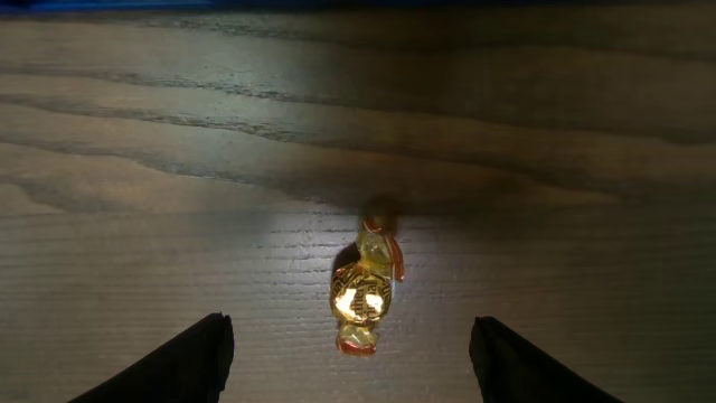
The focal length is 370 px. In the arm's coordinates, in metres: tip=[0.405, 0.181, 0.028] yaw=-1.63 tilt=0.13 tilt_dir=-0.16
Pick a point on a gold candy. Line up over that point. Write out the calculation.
Gold candy: at (361, 281)
Going straight down, the gripper lands at: (357, 261)
Offset right in the picture ≈ 0.001 m
Offset up in the picture ≈ -0.007 m
Picture right, in the arm's axes = (cos(yaw), sin(yaw)) = (cos(-1.63), sin(-1.63)) = (-0.059, -0.998)
Picture up, in the arm's axes = (-sin(yaw), cos(yaw)) = (0.998, -0.059)
Move = offset right × picture right + offset up × picture up = 0.001 × (-0.059, -0.998) + (-0.007) × (0.998, -0.059) = (-0.007, -0.001) m
Target = tip + move = (0.405, 0.181) + (-0.007, -0.001) = (0.398, 0.180) m
Distance to move = √((-0.007)² + (-0.001)²) = 0.007 m
Lined up before the move (within 0.02 m)? 0.007 < 0.02, so yes
